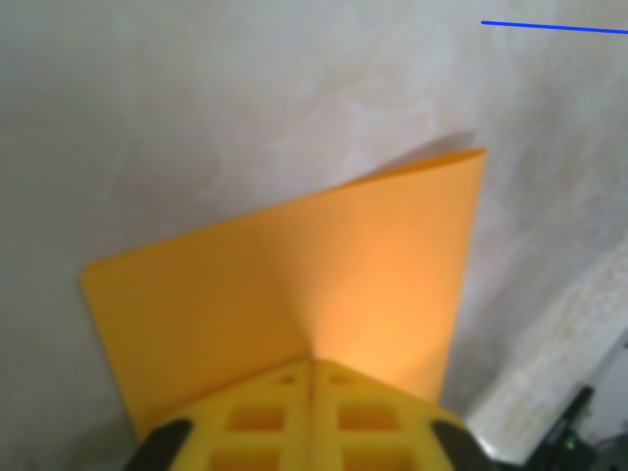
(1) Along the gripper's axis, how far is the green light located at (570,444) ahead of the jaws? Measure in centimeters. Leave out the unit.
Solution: 19.2
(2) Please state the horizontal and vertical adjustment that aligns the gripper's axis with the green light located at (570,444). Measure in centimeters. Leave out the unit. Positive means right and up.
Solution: 26.8, -29.0
